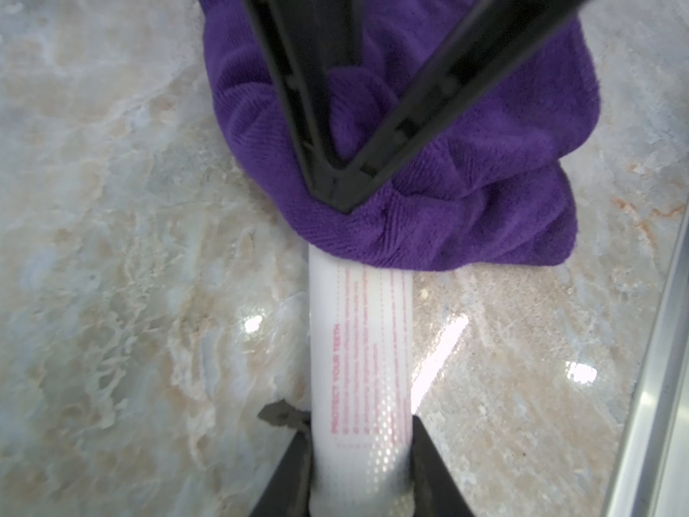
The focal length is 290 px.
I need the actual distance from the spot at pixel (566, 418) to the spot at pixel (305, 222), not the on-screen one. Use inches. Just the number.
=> 5.1
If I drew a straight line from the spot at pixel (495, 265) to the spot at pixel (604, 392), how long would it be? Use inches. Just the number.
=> 2.7
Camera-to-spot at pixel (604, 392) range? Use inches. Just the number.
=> 4.7
